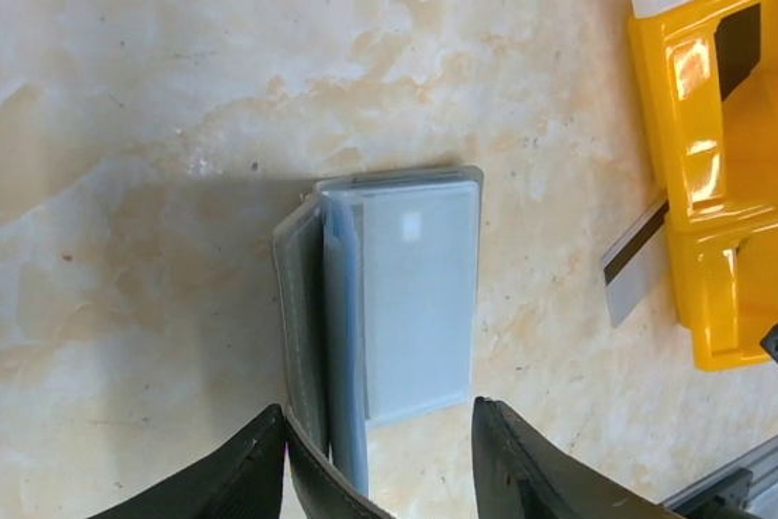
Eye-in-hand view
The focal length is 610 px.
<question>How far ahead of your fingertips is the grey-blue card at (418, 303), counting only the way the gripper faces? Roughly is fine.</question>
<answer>3 inches</answer>
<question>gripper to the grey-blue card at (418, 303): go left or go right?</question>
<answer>Right</answer>
